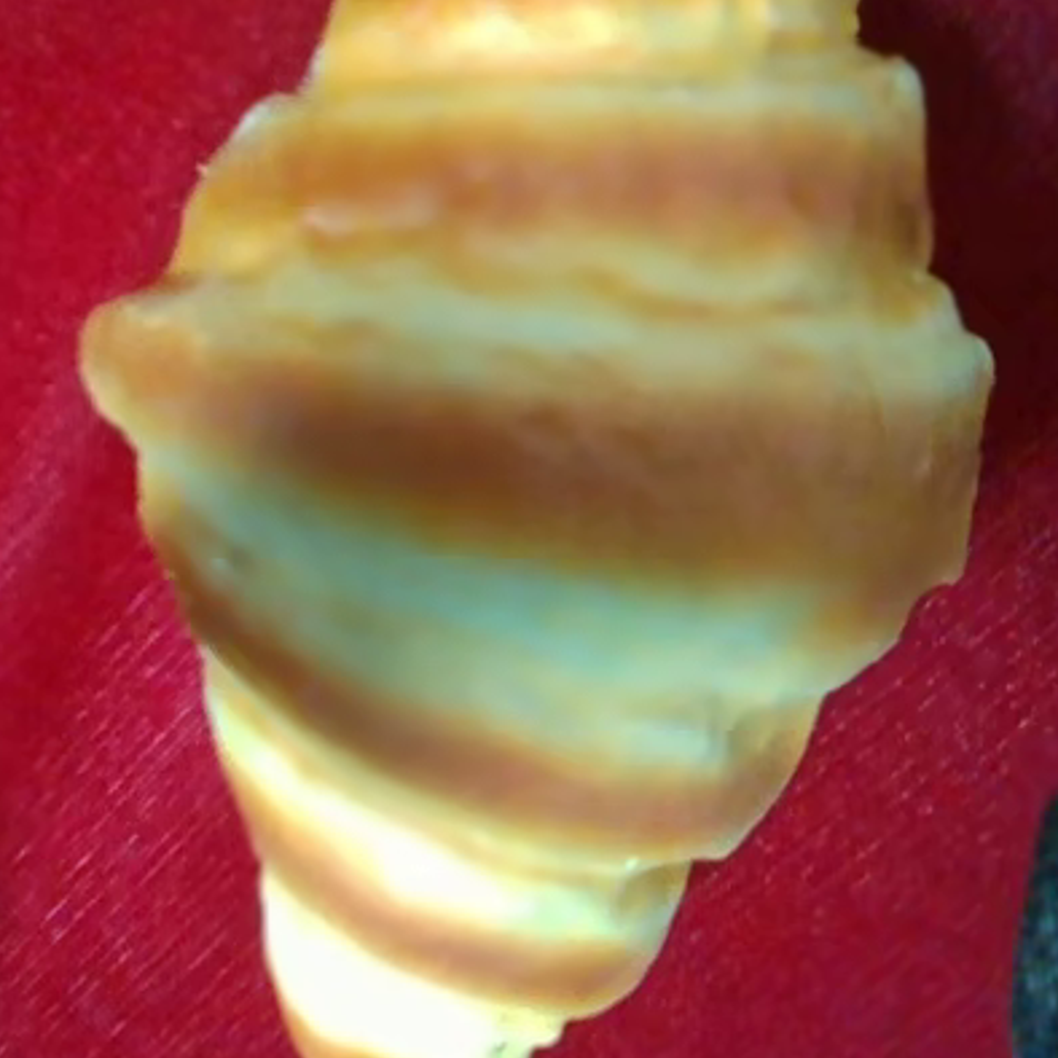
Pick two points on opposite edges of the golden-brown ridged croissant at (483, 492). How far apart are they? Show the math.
Physical size ≈ 7.6 cm
Endpoints: (179, 588), (976, 338)
Size in the image = √((976 − 179)² + (588 − 338)²) = 835 px
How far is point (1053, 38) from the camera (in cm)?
16.6
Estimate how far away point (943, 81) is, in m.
0.17
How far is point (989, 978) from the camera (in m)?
0.20
